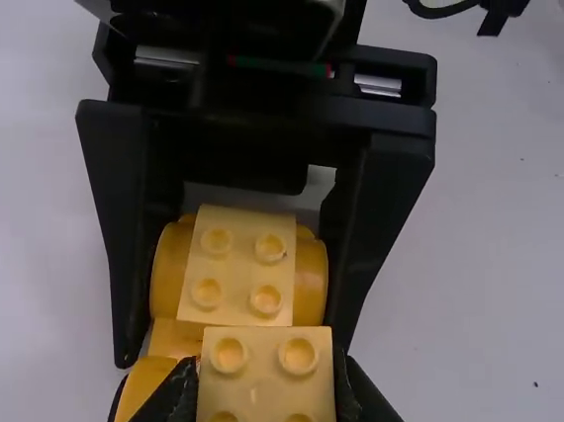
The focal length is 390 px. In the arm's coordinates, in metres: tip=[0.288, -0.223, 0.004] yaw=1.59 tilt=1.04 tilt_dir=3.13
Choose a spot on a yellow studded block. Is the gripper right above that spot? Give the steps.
Yellow studded block: pixel (267, 400)
Going straight down, the gripper lands at: (257, 380)
Offset right in the picture ≈ 0.002 m
Offset up in the picture ≈ -0.006 m
Picture right, in the arm's axes = (cos(yaw), sin(yaw)) = (cos(1.59), sin(1.59)) = (-0.019, 1.000)
Picture up, in the arm's axes = (-sin(yaw), cos(yaw)) = (-1.000, -0.019)
Move = offset right × picture right + offset up × picture up = 0.002 × (-0.019, 1.000) + (-0.006) × (-1.000, -0.019) = (0.006, 0.002) m
New position = tip + move = (0.288, -0.223) + (0.006, 0.002) = (0.294, -0.221) m
Distance to move = √(0.006² + 0.002²) = 0.006 m
Lined up (within 0.02 m)? 0.006 < 0.02, so yes
